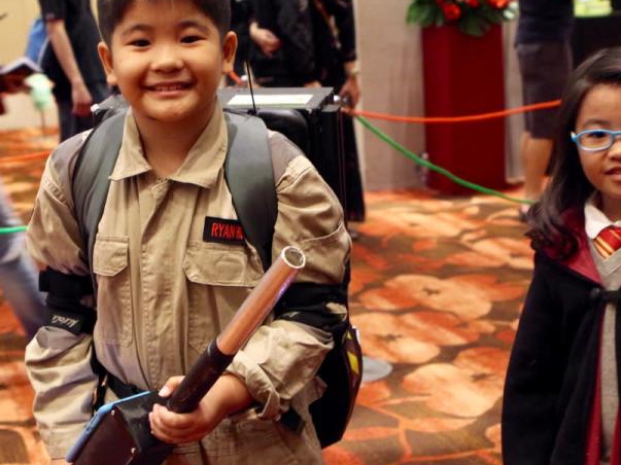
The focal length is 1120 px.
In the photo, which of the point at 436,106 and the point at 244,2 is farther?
the point at 436,106

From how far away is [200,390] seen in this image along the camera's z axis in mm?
1491

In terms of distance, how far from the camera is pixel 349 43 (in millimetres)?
5716

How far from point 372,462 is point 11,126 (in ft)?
29.3

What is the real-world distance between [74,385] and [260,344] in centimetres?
34

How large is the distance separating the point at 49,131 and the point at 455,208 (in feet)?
19.1

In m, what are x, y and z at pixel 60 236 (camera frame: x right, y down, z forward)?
(-0.39, 0.01, 1.78)

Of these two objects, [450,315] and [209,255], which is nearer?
[209,255]

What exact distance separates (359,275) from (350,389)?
3603 millimetres

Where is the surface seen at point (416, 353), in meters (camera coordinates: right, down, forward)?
(0.41, 0.47, 4.37)

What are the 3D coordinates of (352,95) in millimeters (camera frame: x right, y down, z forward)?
(217, -704, 5770)

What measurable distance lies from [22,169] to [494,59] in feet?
13.1

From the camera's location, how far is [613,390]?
74.7 inches

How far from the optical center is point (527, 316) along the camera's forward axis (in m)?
1.99

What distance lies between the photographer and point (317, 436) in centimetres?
195

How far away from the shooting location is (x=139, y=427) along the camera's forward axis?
5.32 feet

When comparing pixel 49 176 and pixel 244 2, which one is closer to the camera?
pixel 49 176

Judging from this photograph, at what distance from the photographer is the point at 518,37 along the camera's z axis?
20.2 feet

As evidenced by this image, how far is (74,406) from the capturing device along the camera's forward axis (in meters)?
1.80

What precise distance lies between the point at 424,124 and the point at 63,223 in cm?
588

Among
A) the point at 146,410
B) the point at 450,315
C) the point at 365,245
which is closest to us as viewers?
the point at 146,410

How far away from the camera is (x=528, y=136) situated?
642 cm

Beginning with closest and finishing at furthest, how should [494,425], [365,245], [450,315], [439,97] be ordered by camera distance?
1. [494,425]
2. [450,315]
3. [365,245]
4. [439,97]
